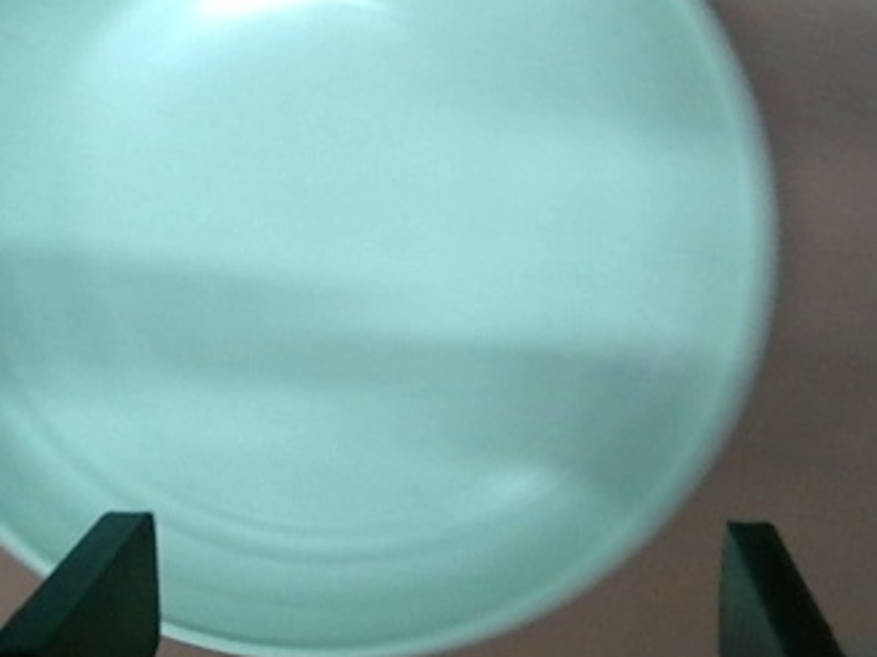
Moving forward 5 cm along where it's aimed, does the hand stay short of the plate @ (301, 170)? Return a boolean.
True

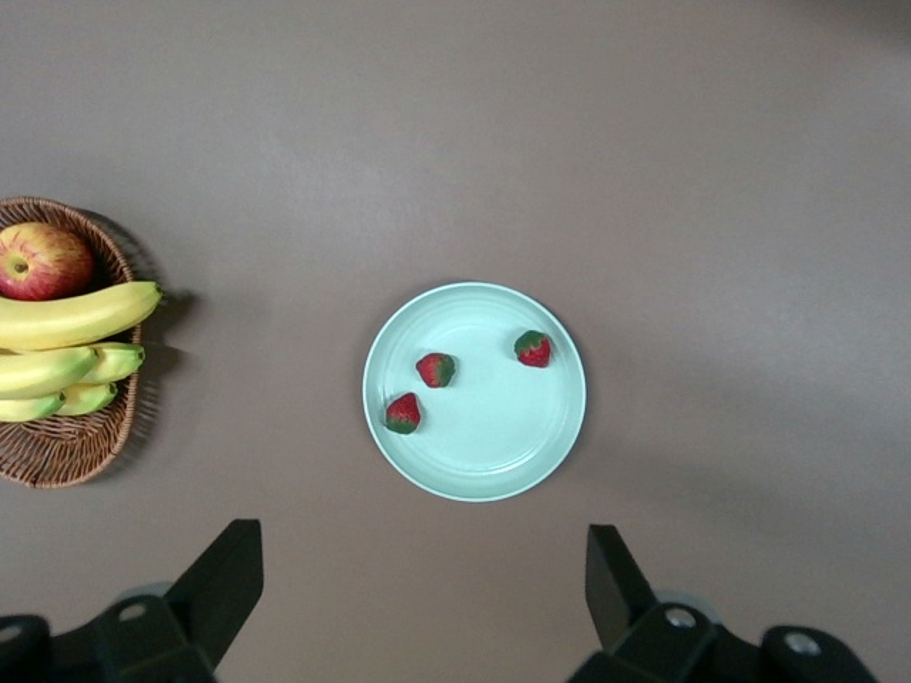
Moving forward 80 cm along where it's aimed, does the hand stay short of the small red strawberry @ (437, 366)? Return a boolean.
False

